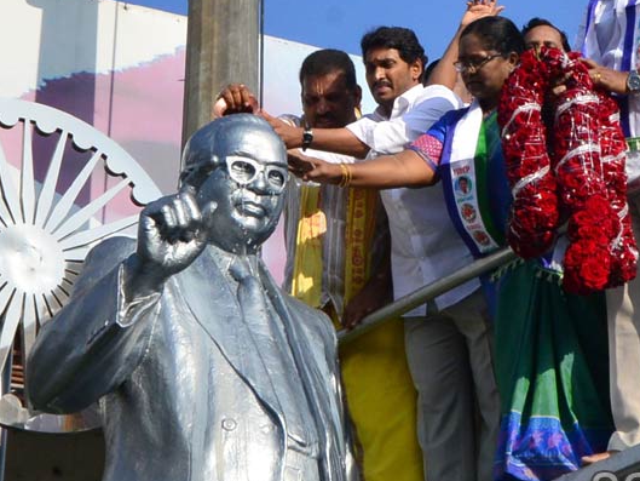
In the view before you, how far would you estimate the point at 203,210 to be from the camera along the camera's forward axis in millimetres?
5267

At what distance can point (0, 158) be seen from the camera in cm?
615

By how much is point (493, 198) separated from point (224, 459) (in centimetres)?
237

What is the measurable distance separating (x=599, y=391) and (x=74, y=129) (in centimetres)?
193

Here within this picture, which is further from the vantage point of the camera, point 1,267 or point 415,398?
point 415,398

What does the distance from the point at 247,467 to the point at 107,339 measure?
46 centimetres

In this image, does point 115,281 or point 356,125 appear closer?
point 115,281

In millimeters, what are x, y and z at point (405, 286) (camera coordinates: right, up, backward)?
(310, -166, -7256)

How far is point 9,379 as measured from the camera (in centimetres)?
600

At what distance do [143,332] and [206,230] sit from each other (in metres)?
0.40

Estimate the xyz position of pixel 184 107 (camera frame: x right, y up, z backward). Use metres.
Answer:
(-0.54, 0.53, -8.06)

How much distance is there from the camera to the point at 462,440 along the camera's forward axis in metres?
7.05

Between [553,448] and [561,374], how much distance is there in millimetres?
271

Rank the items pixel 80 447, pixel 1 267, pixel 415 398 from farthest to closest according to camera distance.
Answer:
pixel 80 447 → pixel 415 398 → pixel 1 267

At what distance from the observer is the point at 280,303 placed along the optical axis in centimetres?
533

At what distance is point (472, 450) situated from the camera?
7.05 meters

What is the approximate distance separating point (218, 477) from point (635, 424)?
1877mm

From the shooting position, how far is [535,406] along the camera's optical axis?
652 centimetres

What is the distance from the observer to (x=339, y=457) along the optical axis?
16.8 feet

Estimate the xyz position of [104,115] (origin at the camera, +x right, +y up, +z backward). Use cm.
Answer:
(-111, 64, -1046)

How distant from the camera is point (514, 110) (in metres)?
6.60

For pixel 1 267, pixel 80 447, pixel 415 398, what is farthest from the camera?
pixel 80 447

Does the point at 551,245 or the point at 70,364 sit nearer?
the point at 70,364
